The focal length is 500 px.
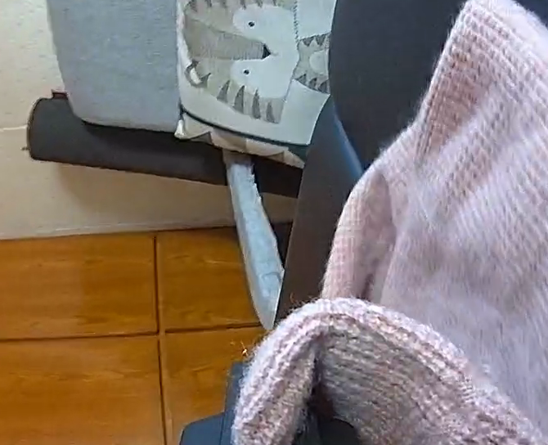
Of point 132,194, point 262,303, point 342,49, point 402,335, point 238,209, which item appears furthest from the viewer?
point 132,194

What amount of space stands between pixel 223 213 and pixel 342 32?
47.76 inches

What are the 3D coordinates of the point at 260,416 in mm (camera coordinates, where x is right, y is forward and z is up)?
(-2, 92, -37)

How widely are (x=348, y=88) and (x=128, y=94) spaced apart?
0.724 metres

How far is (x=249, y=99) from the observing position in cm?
79.3

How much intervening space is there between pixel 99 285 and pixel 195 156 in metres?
0.504

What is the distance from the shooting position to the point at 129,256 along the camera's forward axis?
4.671ft

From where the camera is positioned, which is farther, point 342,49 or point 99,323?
point 99,323

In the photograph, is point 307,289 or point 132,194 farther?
point 132,194

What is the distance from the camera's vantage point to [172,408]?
112.1 cm

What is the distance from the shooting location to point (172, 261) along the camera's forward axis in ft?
4.694

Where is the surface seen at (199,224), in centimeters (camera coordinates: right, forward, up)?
(-22.3, 152.5, -0.6)

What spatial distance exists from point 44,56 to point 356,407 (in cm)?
118.9

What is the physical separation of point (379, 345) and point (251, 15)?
67.9 centimetres

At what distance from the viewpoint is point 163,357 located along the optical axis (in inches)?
47.73

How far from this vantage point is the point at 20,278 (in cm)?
132.3

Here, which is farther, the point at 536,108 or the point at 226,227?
the point at 226,227

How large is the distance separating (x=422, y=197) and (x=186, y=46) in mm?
682

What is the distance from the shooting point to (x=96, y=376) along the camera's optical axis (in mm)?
1149

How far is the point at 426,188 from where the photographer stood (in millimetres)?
175

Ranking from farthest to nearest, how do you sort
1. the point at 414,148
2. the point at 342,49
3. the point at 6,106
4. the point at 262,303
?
the point at 6,106 > the point at 262,303 > the point at 342,49 > the point at 414,148

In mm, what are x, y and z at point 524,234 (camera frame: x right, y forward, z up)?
(67, 125, -2)

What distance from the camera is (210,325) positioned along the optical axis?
4.253ft
